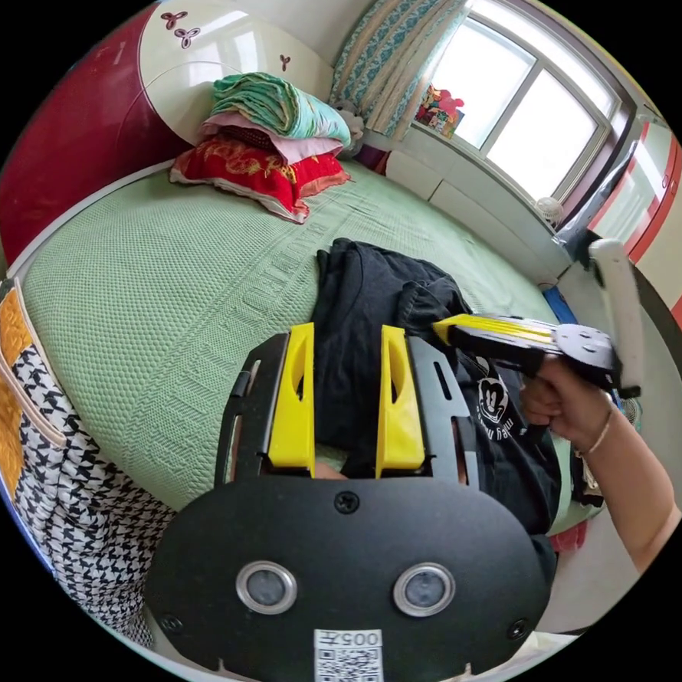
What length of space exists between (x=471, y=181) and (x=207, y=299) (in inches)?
73.85

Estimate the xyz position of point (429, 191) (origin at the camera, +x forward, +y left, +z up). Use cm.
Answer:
(133.0, -66.7, 114.0)

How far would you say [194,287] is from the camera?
0.913 feet

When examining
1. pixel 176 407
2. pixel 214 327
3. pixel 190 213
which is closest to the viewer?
pixel 176 407

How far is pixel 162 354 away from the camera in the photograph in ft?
0.696

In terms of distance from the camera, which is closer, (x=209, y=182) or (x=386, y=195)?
(x=209, y=182)

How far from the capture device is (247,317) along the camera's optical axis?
29.3cm

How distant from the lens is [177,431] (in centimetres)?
18.2

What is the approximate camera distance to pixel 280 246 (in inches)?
15.78

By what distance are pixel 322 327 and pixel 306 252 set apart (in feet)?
0.720

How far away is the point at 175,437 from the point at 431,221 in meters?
1.326

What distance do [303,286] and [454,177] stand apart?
1679 millimetres

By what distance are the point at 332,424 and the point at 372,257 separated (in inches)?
12.61

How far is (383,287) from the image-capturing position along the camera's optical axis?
35.8 centimetres

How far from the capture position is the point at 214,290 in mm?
292

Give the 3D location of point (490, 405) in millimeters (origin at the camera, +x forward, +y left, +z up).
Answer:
(370, -308, -135)

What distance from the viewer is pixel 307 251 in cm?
41.9

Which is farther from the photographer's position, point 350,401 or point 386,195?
point 386,195

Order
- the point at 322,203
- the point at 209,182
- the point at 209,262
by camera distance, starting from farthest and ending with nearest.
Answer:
the point at 322,203, the point at 209,182, the point at 209,262

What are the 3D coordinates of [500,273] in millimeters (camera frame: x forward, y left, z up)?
(1028, -938, 402)

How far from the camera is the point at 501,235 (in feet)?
4.465

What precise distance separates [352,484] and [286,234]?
0.494m
